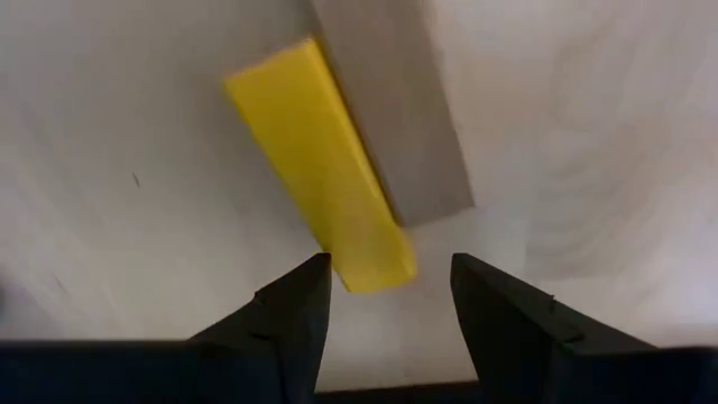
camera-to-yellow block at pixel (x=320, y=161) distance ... 9 centimetres
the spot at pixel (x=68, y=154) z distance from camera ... 10 centimetres
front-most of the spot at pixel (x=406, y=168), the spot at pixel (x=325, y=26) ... the spot at pixel (x=325, y=26)
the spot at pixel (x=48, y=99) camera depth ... 9 centimetres
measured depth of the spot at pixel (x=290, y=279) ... 8 centimetres
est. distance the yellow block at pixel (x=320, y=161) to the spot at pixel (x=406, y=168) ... 3 centimetres
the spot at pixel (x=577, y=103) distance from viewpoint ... 10 centimetres
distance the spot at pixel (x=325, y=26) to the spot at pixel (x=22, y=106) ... 8 centimetres
